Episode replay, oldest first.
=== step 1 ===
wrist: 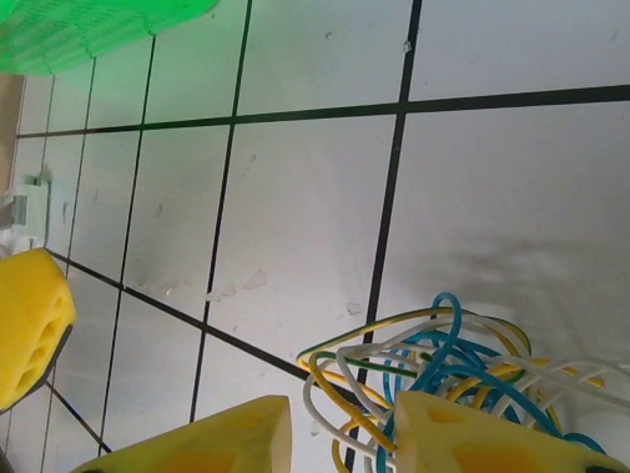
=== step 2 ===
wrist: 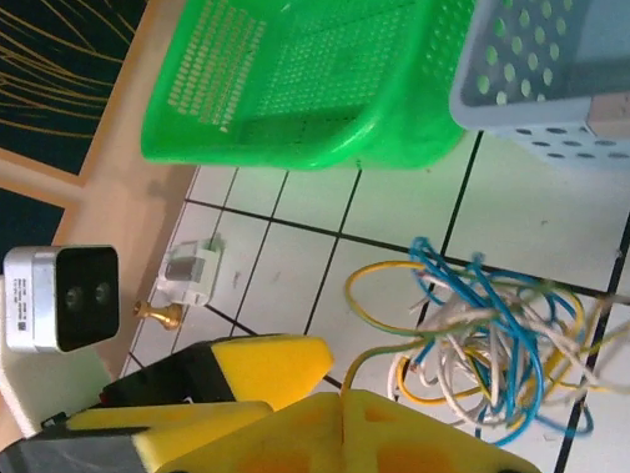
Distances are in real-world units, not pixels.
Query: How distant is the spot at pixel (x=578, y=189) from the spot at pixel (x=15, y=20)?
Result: around 0.60 meters
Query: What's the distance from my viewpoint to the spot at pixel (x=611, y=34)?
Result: around 0.26 meters
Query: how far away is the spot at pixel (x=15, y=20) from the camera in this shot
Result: around 0.56 meters
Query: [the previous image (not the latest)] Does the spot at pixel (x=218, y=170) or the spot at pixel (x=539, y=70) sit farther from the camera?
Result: the spot at pixel (x=218, y=170)
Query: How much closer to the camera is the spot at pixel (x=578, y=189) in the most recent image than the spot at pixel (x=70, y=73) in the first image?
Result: 0.17 meters
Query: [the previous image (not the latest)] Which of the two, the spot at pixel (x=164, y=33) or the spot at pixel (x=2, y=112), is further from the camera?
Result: the spot at pixel (x=2, y=112)
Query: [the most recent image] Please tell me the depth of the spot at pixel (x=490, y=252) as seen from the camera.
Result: around 0.28 meters
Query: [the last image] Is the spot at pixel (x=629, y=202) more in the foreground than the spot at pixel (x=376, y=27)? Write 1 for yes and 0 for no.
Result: 1
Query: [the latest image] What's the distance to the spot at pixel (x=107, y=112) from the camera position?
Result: around 0.63 meters
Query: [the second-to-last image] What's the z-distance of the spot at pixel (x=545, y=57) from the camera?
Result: around 0.13 meters
